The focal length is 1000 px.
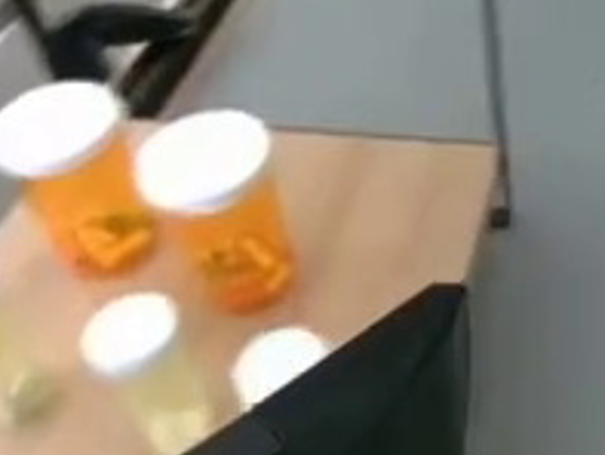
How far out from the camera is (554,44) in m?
0.538

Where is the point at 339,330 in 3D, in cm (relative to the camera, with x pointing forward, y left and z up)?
(38.0, -1.5, -3.8)

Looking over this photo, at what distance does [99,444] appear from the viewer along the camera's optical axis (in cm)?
37.1

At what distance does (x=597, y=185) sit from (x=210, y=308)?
188 mm

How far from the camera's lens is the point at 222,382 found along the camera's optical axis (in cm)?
37.7

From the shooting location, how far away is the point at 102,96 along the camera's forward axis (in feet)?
1.297

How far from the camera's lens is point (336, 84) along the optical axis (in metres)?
0.550

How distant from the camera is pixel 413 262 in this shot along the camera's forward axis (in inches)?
15.53

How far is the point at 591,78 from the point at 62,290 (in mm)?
277

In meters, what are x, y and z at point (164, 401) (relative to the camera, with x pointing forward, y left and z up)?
(0.338, 0.040, -0.054)

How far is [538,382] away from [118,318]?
0.166 meters

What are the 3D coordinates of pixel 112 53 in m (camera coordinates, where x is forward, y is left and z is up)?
(0.587, 0.100, 0.097)

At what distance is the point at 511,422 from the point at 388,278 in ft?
0.242

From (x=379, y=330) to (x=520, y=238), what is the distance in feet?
1.201

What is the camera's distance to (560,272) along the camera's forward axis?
431 millimetres

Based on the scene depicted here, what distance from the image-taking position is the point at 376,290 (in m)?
0.390

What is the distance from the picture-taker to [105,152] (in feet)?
1.268

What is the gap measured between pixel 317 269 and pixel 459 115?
0.500ft
